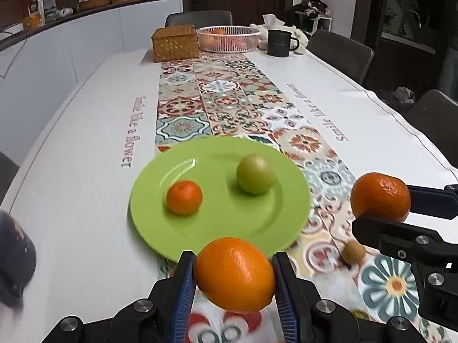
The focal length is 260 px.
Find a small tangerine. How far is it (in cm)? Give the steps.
Pixel: (184, 197)
Endpoints: (178, 216), (190, 180)
Size in pixels = √((190 − 178)² + (216 − 180)²) = 38 px
Real size ≈ 4.3 cm
Depth = focal length × real size / size in pixels = 260 × 4.3 / 38 = 29.4 cm
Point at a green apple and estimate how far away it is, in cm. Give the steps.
Pixel: (254, 174)
Endpoints: (247, 193), (262, 156)
Size in pixels = √((262 − 247)² + (193 − 156)²) = 40 px
Real size ≈ 4.9 cm
Depth = focal length × real size / size in pixels = 260 × 4.9 / 40 = 31.9 cm
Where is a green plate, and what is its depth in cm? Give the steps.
Pixel: (270, 219)
Endpoints: (129, 203), (309, 192)
Size in pixels = √((309 − 129)² + (203 − 192)²) = 180 px
Real size ≈ 22.0 cm
Depth = focal length × real size / size in pixels = 260 × 22.0 / 180 = 31.8 cm
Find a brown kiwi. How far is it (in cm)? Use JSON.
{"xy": [354, 251], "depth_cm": 24.5}
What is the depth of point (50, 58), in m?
1.11
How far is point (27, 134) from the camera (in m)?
0.94
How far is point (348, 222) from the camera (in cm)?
29.8
